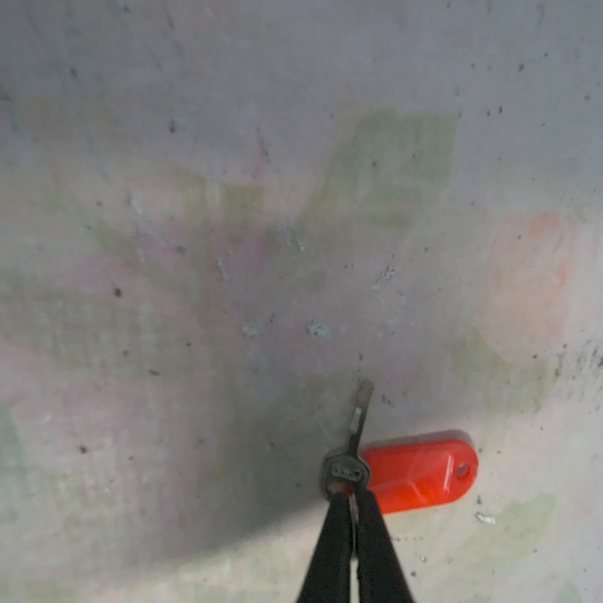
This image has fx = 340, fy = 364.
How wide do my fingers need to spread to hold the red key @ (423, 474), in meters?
0.022
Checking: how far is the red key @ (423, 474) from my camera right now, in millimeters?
112
